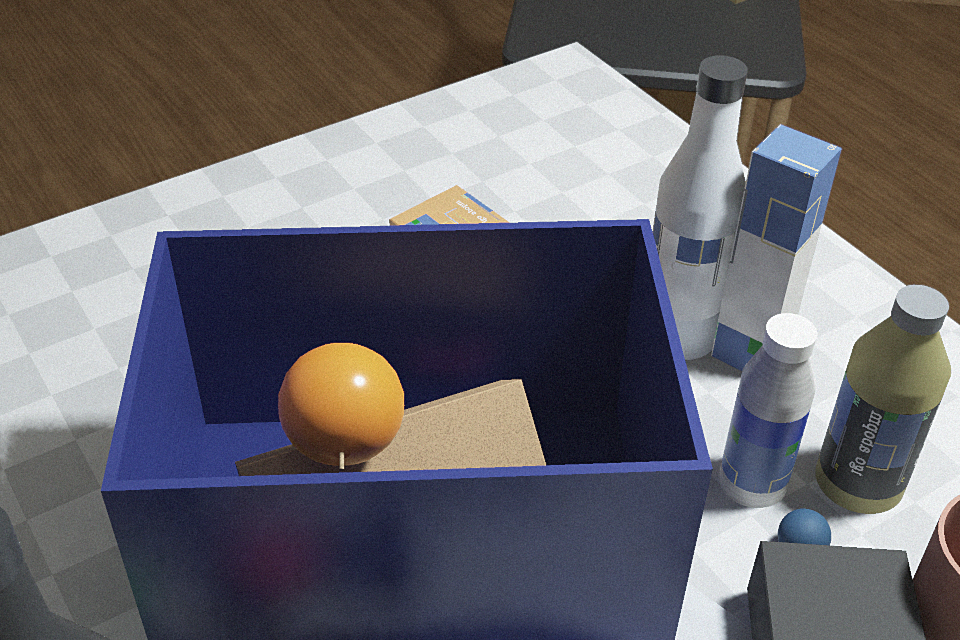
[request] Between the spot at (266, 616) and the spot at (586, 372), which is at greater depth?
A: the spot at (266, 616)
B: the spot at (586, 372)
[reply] B
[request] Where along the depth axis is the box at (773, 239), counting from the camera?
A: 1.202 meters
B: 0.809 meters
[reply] B
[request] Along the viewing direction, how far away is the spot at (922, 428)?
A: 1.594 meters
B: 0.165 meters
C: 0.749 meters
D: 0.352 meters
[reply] C
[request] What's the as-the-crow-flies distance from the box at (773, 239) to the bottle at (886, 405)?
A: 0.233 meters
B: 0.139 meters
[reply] B
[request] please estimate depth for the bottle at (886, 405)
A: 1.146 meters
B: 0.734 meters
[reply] B
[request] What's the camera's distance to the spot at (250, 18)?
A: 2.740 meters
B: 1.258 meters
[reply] A
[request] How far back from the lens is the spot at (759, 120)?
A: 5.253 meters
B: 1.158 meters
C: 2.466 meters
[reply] C
